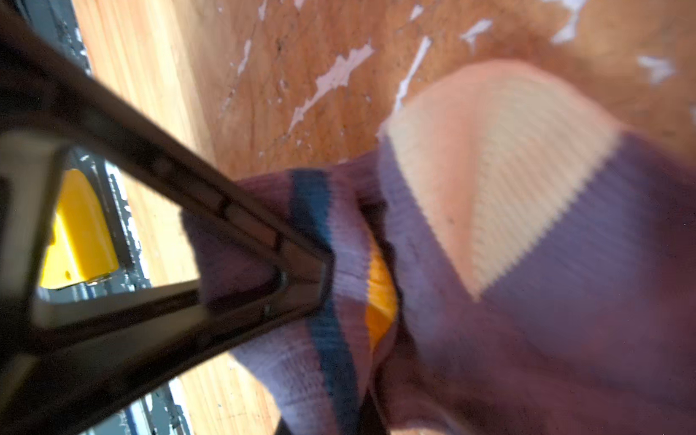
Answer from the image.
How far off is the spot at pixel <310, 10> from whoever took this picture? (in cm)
Estimated at 9.1 centimetres.
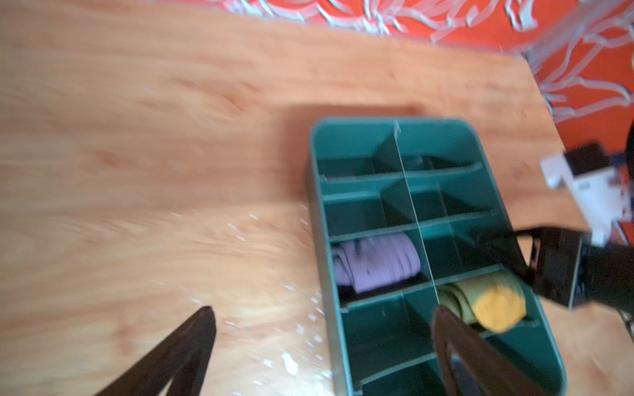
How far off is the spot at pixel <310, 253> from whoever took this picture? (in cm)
Estimated at 28.4 centimetres.
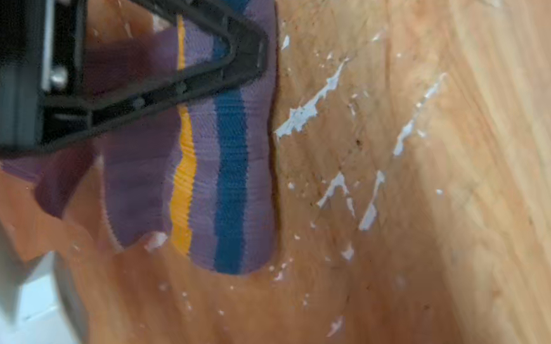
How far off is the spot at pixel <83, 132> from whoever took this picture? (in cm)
Estimated at 11.1 centimetres.
